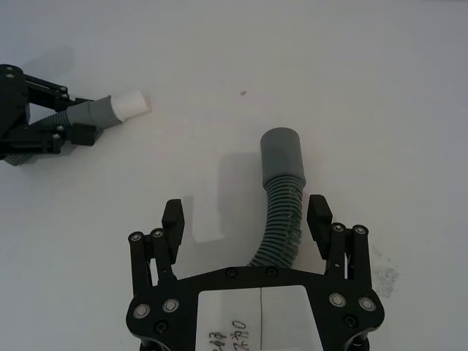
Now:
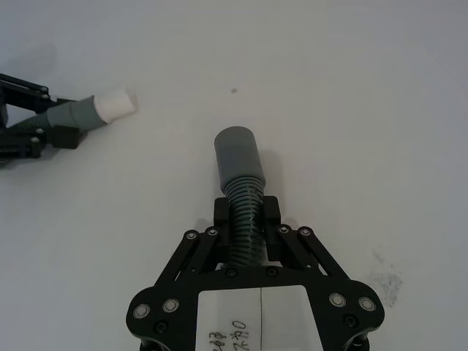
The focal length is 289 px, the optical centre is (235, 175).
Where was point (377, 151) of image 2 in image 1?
[378, 152]
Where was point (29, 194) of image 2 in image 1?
[48, 187]
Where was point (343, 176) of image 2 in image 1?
[345, 175]
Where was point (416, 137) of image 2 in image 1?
[415, 139]
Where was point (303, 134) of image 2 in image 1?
[308, 135]
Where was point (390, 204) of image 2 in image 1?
[389, 202]
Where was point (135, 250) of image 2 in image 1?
hidden
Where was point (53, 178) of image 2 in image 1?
[71, 173]
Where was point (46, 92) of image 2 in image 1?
[65, 92]
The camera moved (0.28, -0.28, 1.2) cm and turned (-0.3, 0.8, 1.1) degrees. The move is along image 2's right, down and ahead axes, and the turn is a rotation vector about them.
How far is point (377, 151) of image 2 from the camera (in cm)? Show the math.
In image 1: (378, 152)
Lens distortion: small
With the camera's turn undone = (378, 152) rotated by (0.3, -0.8, -1.1) degrees = (373, 148)
Parallax in x = 373 - 377 = -4 px, too small to triangulate
Depth by eye ≈ 19.3 cm
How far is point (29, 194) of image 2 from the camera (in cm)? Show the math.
In image 1: (48, 187)
Lens distortion: small
With the camera's turn undone = (48, 187) rotated by (0.3, -0.8, -1.1) degrees = (43, 189)
Parallax in x = 43 - 29 = 14 px
Pixels from centre = 43 - 235 = -192 px
Depth = (focal length * move right - pixels from centre * move ahead) / parallax = (289 * 0.28 - (-192) * 1.2) / 14 = (80.92 - (-230.4)) / 14 = 311.32 / 14 = 22.2 cm
